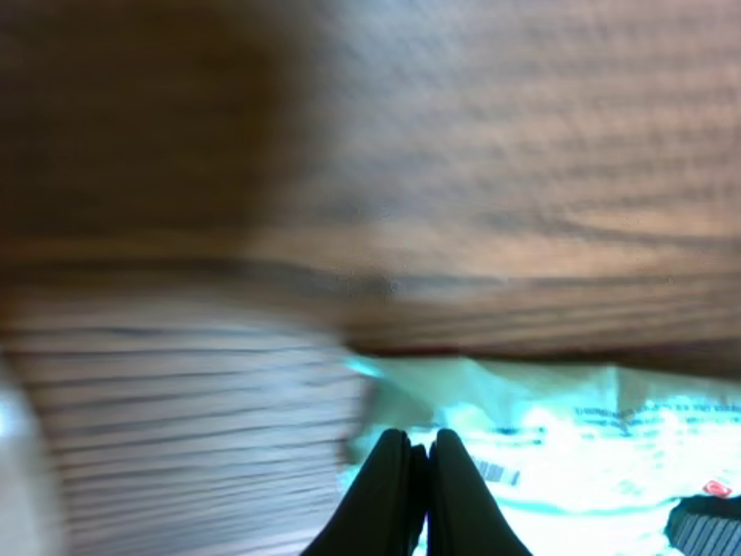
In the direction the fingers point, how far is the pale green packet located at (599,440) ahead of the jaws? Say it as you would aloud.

one centimetre

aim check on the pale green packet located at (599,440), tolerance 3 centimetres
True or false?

false

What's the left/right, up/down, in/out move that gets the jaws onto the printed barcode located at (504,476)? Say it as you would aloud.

two centimetres to the right, one centimetre down and one centimetre forward

